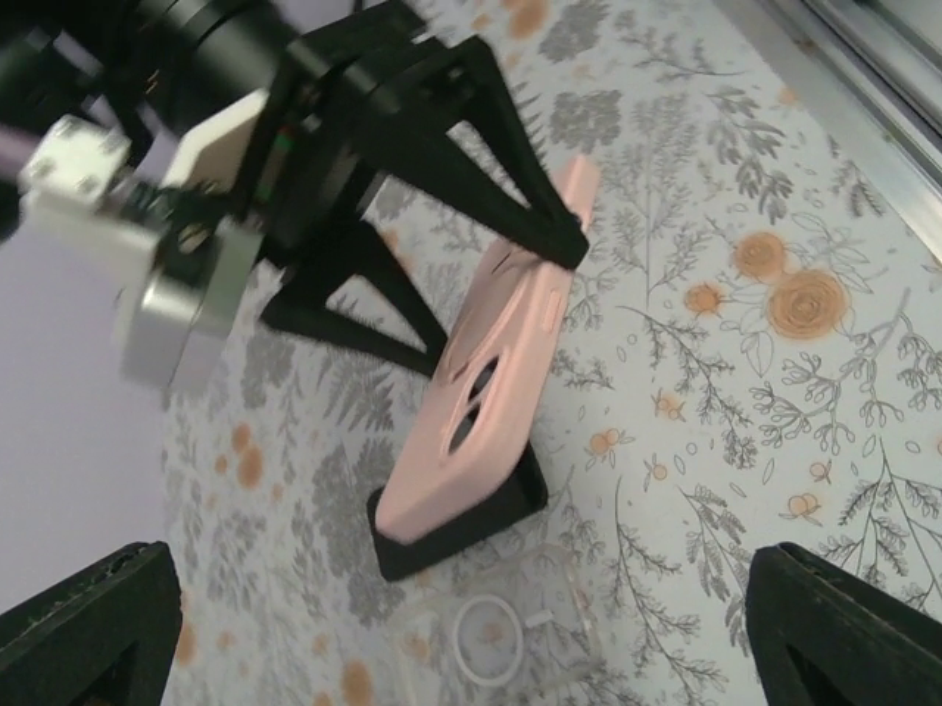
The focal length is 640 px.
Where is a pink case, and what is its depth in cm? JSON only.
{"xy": [461, 455], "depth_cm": 16.9}
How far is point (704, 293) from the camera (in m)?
0.38
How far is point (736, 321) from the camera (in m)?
0.36
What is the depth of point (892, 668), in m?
0.06
